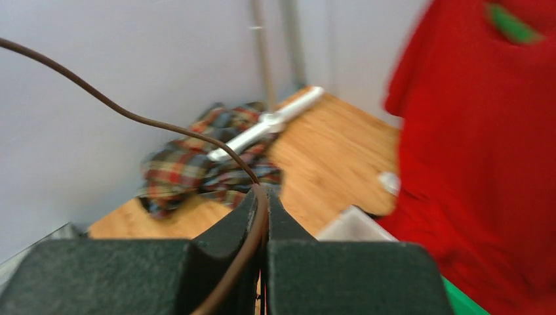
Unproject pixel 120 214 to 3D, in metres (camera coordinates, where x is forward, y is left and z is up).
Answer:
(0.658, 0.362, -0.137)

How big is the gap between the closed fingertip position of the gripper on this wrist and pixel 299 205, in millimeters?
448

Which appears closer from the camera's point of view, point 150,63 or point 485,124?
point 485,124

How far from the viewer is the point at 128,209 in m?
0.664

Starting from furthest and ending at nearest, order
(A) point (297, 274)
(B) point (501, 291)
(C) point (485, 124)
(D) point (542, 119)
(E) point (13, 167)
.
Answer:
(E) point (13, 167) > (B) point (501, 291) > (C) point (485, 124) > (D) point (542, 119) > (A) point (297, 274)

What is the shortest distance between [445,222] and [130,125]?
2.137 ft

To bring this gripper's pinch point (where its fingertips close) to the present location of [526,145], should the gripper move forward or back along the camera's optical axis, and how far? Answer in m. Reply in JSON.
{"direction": "forward", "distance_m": 0.115}

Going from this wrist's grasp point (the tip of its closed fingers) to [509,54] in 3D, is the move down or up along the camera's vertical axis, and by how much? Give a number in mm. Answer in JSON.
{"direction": "up", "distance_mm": 117}

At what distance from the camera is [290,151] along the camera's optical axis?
0.694 meters

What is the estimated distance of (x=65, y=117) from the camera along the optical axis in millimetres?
556

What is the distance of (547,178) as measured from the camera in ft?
0.791

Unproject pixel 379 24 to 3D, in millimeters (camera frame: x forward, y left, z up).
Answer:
(562, -208, 263)

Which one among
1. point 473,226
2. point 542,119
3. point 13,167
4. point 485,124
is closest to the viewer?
point 542,119

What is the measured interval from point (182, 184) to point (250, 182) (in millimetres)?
140

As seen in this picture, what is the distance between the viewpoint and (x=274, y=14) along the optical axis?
72.1cm

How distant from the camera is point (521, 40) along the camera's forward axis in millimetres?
255

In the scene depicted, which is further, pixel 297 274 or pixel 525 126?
pixel 525 126

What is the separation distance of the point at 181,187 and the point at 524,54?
552 millimetres

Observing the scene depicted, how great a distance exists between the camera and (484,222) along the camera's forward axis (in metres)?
0.423

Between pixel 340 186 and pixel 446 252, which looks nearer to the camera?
pixel 446 252

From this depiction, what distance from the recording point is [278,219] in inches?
3.77

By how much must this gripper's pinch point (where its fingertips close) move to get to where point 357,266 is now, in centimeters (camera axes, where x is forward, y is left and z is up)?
(-11.7, -1.5, 0.7)

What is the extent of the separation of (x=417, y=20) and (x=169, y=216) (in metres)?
0.628

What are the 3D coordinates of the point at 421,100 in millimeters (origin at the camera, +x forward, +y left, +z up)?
(481, -250, 94)

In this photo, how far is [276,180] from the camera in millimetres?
623

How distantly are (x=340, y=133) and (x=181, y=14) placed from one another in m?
0.448

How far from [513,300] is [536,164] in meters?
0.234
